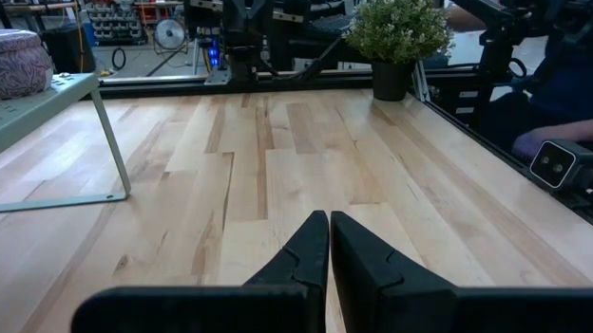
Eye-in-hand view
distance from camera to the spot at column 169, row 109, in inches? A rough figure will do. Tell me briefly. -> Estimated at 24in.
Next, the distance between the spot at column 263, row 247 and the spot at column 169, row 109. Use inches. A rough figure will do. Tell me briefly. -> Just about 17in.
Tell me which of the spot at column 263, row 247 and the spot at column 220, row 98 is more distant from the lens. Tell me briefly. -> The spot at column 220, row 98 is farther.
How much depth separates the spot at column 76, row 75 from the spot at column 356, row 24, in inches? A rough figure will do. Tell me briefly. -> 12in, approximately.
